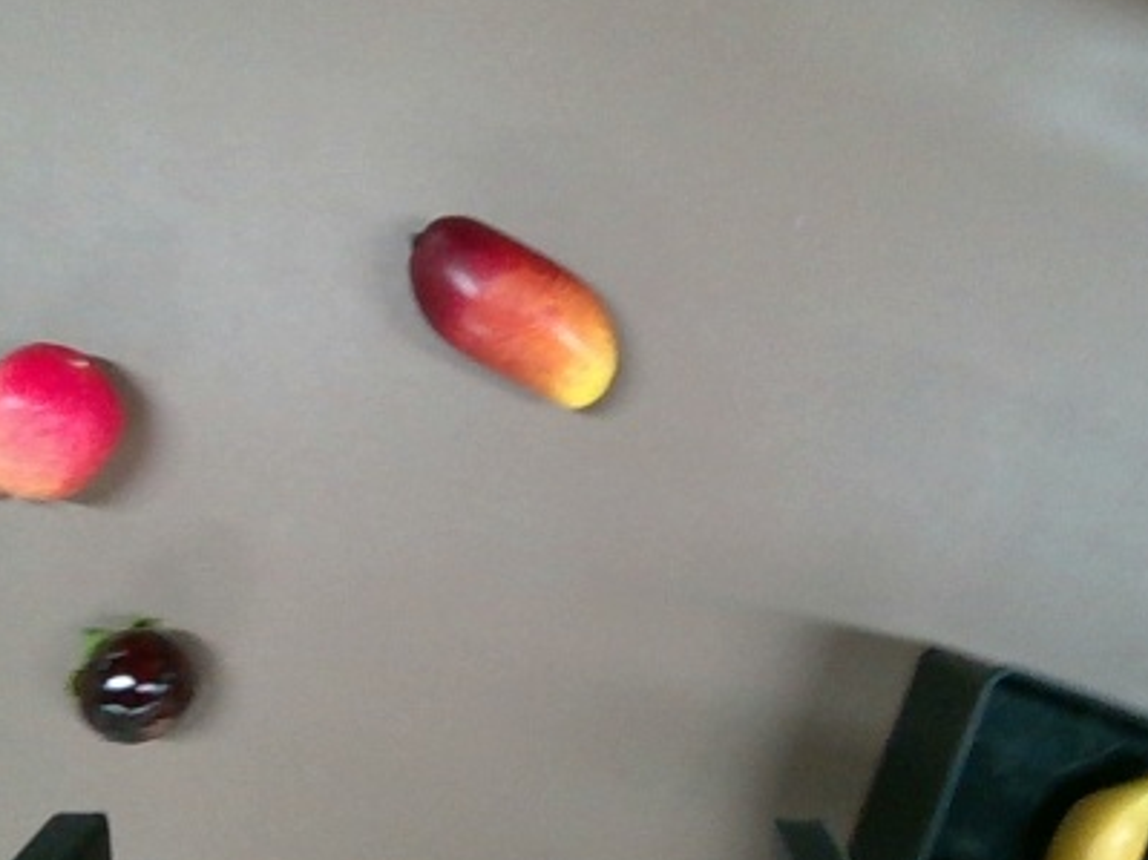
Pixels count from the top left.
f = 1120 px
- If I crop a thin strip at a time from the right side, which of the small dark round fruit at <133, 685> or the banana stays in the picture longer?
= the small dark round fruit
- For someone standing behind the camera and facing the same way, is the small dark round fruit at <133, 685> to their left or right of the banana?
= left
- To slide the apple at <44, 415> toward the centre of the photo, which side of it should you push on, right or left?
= left
